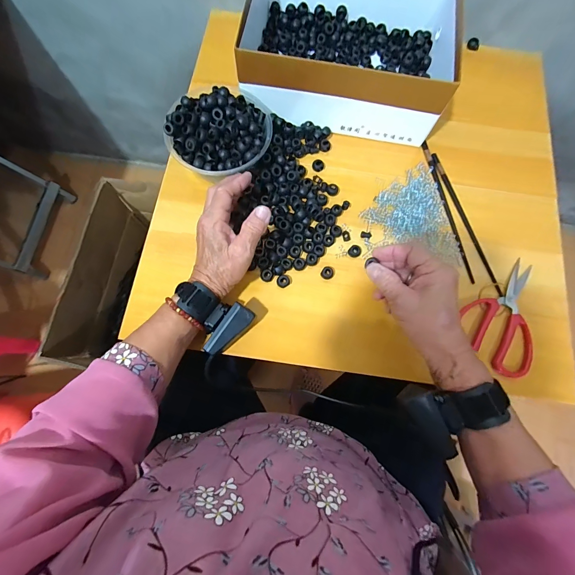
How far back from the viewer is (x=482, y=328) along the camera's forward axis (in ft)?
1.323

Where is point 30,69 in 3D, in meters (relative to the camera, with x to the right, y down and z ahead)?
(-0.640, -0.544, 0.752)

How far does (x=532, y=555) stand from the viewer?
0.781ft

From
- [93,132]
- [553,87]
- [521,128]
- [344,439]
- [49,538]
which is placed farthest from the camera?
[93,132]

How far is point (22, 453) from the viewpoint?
0.230 meters

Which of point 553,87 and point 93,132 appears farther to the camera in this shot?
point 93,132

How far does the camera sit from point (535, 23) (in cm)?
51.2

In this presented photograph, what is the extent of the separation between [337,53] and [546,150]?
37.2 centimetres

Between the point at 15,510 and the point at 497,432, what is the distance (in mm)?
376

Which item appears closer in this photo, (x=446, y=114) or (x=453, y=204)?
(x=453, y=204)

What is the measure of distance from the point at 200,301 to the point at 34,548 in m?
0.218

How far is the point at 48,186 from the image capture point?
89.2 centimetres

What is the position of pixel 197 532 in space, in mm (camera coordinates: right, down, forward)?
(-66, 181, 223)

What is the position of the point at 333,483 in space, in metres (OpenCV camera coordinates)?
(0.046, 0.194, 0.300)

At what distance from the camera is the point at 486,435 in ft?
0.914

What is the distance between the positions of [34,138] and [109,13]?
0.543 m

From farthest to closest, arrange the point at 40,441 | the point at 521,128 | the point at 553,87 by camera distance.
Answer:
the point at 553,87, the point at 521,128, the point at 40,441

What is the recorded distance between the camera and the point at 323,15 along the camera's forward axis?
499 mm

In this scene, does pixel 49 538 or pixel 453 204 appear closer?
pixel 49 538

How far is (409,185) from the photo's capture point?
1.488 feet

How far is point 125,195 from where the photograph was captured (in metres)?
0.762

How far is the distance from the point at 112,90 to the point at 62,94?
232 millimetres

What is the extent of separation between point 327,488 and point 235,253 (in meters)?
0.255
